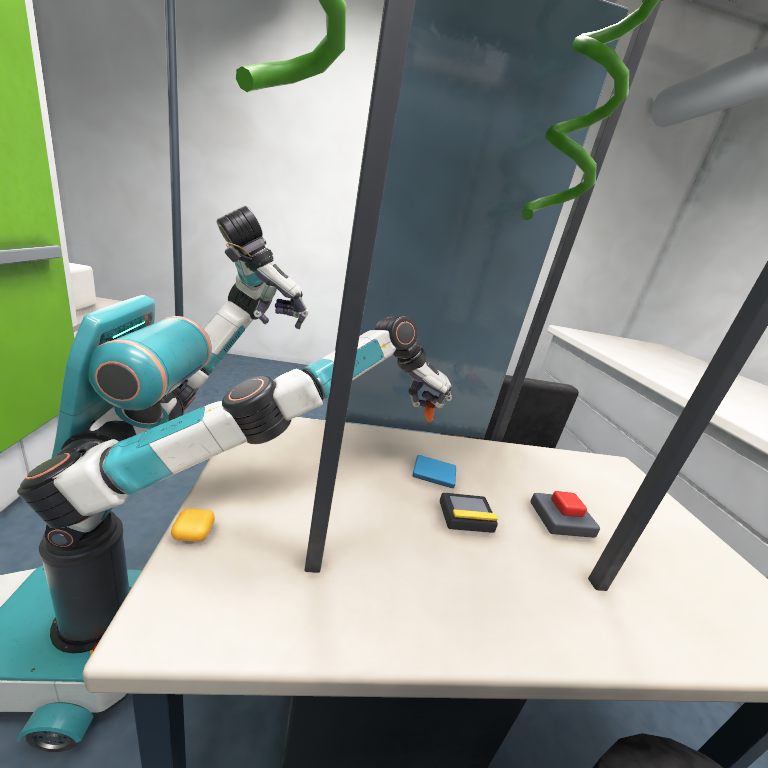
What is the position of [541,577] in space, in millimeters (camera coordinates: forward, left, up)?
(718, -308, -378)

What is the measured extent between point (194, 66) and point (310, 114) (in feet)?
2.79

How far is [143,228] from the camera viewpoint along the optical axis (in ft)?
9.97

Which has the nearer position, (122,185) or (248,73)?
(248,73)

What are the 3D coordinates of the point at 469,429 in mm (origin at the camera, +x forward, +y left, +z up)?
(1216, -283, -151)

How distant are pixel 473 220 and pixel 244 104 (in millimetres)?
2776

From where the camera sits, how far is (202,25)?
100.95 inches

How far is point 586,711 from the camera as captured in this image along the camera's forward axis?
49.18 inches

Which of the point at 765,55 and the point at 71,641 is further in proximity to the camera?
the point at 765,55

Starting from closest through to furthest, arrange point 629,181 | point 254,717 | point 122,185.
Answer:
1. point 254,717
2. point 122,185
3. point 629,181

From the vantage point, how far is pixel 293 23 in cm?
259.7

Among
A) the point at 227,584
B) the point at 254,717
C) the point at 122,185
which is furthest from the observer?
the point at 122,185

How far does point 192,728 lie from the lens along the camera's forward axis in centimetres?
102.4

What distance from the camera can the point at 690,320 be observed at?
308.3cm

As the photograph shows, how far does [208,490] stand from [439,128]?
970 millimetres

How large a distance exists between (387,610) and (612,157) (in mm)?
3895

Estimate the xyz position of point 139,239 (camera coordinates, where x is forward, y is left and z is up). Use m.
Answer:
(3.070, 2.045, 1.208)

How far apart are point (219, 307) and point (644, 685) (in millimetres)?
3559

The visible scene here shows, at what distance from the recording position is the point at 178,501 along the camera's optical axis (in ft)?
5.75

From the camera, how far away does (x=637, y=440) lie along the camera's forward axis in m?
1.96

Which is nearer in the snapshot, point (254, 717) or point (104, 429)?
point (104, 429)

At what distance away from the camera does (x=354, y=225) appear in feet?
1.38

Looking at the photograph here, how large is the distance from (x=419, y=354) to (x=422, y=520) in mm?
361
